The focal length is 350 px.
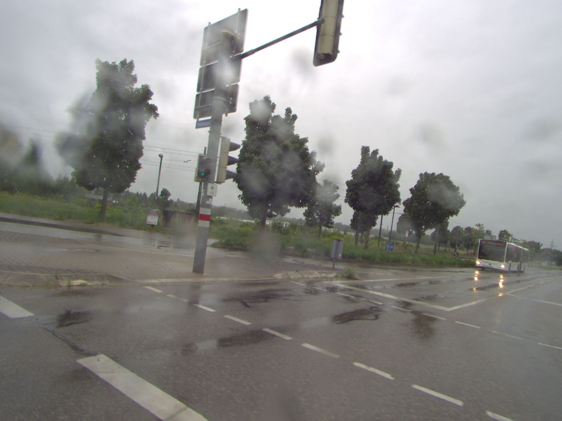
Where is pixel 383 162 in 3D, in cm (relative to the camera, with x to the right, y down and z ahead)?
(828, -374, 2788)

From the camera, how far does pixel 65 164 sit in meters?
21.0

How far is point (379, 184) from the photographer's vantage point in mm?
28568

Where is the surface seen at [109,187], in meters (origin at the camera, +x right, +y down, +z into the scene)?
(-10.38, -1.31, 21.44)

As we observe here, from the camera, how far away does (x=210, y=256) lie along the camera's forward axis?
1339cm

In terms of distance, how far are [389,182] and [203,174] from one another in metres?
22.8

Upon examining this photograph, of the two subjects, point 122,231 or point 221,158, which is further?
point 122,231

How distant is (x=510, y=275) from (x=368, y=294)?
32.4 m

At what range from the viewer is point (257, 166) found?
20.8m

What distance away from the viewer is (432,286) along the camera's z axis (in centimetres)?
1322

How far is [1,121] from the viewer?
7.45 meters

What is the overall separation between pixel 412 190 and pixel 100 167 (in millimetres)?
29889

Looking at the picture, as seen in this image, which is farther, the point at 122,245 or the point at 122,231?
the point at 122,231

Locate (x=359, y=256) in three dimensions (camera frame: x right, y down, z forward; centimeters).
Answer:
(520, 293, 2261)

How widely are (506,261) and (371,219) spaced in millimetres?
13740

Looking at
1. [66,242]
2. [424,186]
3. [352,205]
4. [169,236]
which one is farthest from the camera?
[424,186]

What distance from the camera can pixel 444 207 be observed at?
35100 millimetres

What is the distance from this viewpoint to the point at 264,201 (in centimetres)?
2245

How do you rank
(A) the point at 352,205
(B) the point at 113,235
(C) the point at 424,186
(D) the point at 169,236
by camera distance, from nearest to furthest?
1. (B) the point at 113,235
2. (D) the point at 169,236
3. (A) the point at 352,205
4. (C) the point at 424,186

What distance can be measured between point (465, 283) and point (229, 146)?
517 inches

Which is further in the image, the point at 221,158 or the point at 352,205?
the point at 352,205

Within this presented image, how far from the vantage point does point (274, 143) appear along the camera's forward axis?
2507 cm

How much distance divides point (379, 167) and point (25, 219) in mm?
23473
